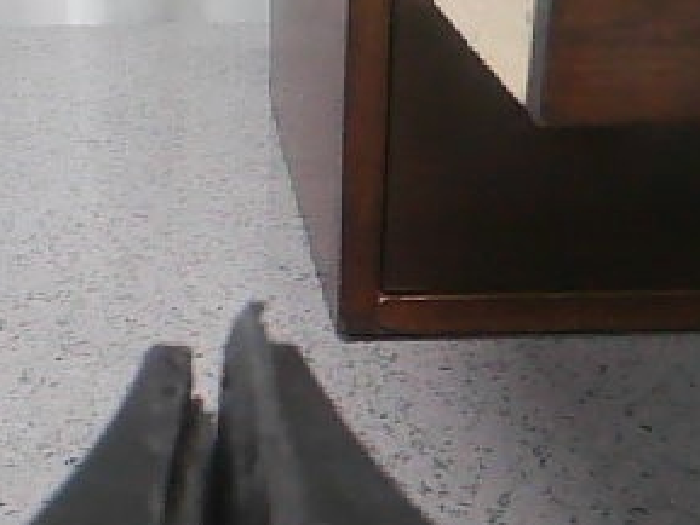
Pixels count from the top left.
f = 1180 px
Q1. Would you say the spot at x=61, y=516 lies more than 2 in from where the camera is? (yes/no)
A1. yes

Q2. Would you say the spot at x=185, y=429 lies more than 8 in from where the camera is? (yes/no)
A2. no

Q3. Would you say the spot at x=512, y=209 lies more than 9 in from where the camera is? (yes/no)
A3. yes

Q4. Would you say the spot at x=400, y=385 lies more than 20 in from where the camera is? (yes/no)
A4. no

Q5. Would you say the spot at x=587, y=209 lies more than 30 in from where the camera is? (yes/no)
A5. no

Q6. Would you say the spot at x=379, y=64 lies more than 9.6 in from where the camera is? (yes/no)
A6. yes

